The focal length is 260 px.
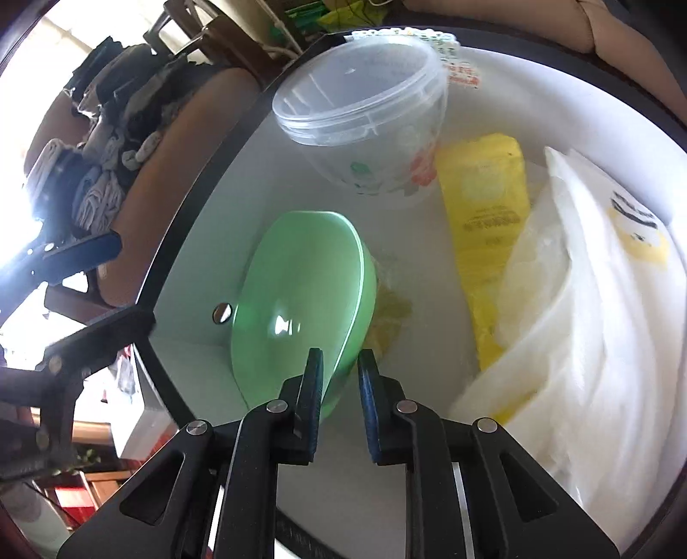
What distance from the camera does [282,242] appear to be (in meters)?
0.178

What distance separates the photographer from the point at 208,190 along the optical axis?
151 millimetres

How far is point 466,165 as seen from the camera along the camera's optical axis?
5.41 inches

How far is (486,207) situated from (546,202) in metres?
0.043

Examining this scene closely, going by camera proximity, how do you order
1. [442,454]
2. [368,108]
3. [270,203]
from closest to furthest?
1. [442,454]
2. [368,108]
3. [270,203]

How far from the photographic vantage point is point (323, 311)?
0.491 ft

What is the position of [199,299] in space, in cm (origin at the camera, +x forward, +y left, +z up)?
(17.3, 10.0, -0.9)

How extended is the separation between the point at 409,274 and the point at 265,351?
115mm

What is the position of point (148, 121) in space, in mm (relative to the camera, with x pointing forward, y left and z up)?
(460, 501, 436)

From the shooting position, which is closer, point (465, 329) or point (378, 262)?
point (465, 329)

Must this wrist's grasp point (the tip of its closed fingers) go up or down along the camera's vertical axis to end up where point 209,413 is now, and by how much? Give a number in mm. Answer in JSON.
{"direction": "down", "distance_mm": 34}

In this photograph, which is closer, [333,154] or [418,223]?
[333,154]

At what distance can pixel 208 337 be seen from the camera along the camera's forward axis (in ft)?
0.614

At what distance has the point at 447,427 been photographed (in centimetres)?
6.9

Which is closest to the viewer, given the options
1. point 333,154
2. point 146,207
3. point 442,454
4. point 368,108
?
point 442,454

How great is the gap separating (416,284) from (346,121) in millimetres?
119

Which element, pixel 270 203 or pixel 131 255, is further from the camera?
pixel 131 255

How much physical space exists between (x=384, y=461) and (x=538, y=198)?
166 mm

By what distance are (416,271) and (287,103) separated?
0.474 ft

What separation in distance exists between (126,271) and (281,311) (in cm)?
58.2

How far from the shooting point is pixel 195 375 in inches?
5.81

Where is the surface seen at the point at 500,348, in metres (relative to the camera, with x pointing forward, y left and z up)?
(0.123, -0.089, -0.034)

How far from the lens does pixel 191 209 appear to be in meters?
0.148

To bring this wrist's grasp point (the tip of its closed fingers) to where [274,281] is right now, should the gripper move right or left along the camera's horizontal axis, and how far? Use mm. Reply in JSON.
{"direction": "left", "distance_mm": 46}

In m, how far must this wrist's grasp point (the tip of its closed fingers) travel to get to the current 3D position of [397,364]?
0.064

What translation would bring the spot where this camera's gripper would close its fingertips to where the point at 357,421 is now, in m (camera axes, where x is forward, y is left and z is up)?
(0.043, -0.013, -0.060)

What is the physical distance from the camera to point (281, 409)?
0.075m
